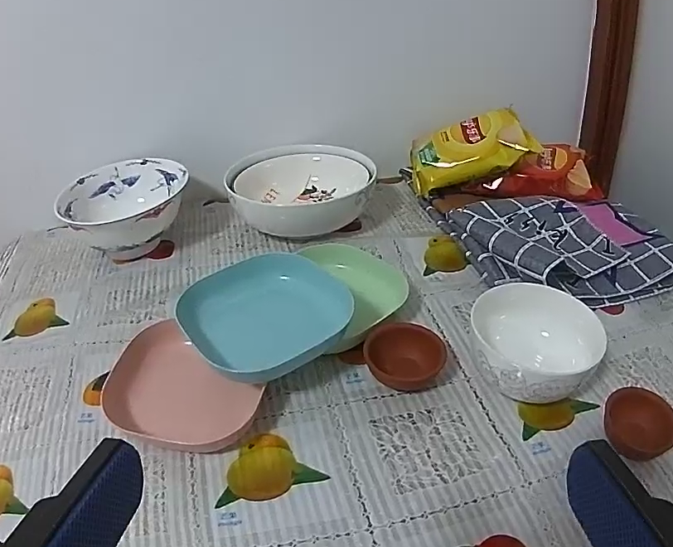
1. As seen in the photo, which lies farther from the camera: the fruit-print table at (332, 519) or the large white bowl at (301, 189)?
The large white bowl
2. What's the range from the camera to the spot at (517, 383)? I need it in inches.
14.8 inches
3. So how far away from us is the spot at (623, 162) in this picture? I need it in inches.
31.0 inches
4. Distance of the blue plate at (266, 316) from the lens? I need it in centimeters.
46.1 centimeters
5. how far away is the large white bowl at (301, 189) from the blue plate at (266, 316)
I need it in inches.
11.9 inches
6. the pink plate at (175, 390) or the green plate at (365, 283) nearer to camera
The pink plate
